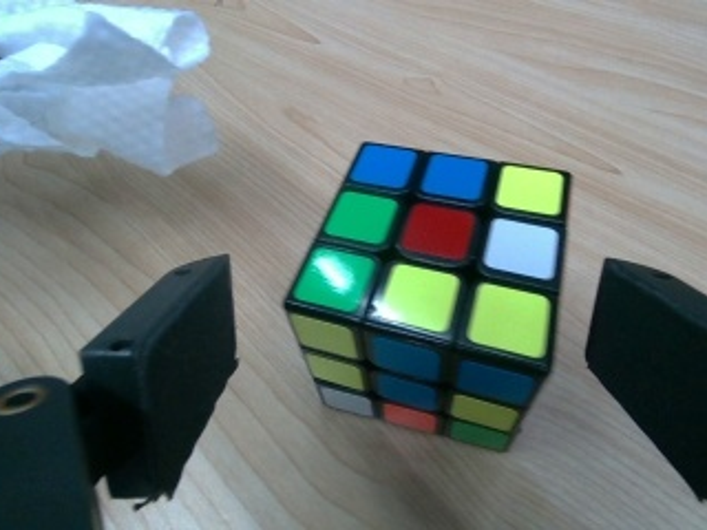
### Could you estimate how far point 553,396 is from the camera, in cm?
14.1 cm

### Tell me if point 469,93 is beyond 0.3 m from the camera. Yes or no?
No

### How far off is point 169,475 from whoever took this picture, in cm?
7.0 cm

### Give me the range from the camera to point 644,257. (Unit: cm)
16.7 cm

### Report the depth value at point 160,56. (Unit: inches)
5.0 in

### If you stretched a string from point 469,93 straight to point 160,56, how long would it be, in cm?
15.4 cm

